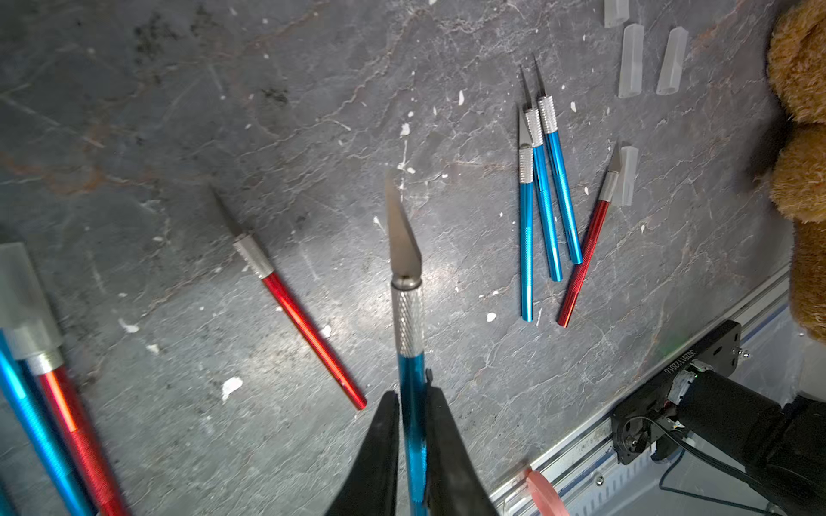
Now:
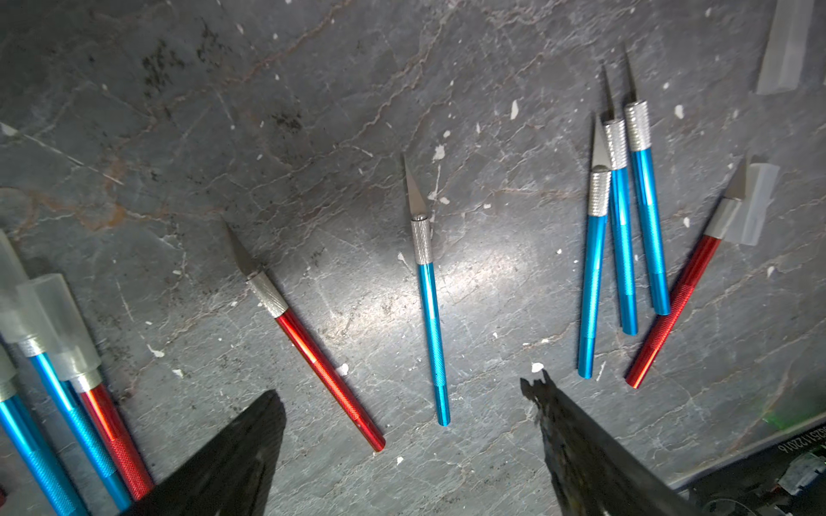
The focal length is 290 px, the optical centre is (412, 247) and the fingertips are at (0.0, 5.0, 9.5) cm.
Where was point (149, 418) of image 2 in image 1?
[115, 405]
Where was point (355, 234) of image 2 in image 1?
[336, 199]
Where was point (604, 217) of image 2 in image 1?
[531, 185]
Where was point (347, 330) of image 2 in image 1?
[329, 292]
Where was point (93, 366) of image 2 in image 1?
[55, 344]
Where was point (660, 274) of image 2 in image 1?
[573, 231]
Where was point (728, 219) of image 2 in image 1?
[612, 187]
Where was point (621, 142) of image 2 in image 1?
[537, 125]
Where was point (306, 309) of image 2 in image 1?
[290, 272]
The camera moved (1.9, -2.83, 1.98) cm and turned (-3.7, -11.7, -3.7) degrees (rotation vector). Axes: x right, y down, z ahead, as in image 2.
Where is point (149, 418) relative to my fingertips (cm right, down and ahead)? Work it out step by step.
In image 1: (115, 405)
Lens distortion: small
Without the rotation = (115, 405) rotated by (3.7, 11.7, 3.7) degrees = (215, 345)
Parallax in y = 345 − 418 = -73 px
Pixels from centre = 345 − 247 = 98 px
Depth = (focal length × move down − pixels from centre × move ahead) / parallax = (290 × (-2.83) − 98 × 1.98) / (-73) = (-820.7 − 194.04) / (-73) = -1014.74 / (-73) = 13.9 cm
Right of the camera ≈ -12.6 cm
Down from the camera ≈ 7.7 cm
From the fingertips = (right, down, depth) − fingertips = (-12.6, 7.7, 13.9) − (0.0, 5.0, 9.5) = (-12.6, 2.7, 4.4) cm
Between the fingers? no
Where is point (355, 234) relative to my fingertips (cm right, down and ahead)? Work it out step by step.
In image 1: (336, 199)
Lens distortion: small
Without the rotation = (336, 199) rotated by (3.7, 11.7, 3.7) degrees = (400, 178)
Parallax in y = 178 − 234 = -56 px
Pixels from centre = 178 − 247 = -69 px
Depth = (focal length × move down − pixels from centre × move ahead) / parallax = (290 × (-2.83) − (-69) × 1.98) / (-56) = (-820.7 − (-136.62)) / (-56) = -684.08 / (-56) = 12.2 cm
Right of the camera = (x − centre x) × depth / focal length = (355 − 412) × 12.2 / 290 = -2.4 cm
Down from the camera = (y − centre y) × depth / focal length = (234 − 247) × 12.2 / 290 = -0.5 cm
From the fingertips = (right, down, depth) − fingertips = (-2.4, -0.5, 12.2) − (0.0, 5.0, 9.5) = (-2.4, -5.5, 2.7) cm
Between the fingers? no
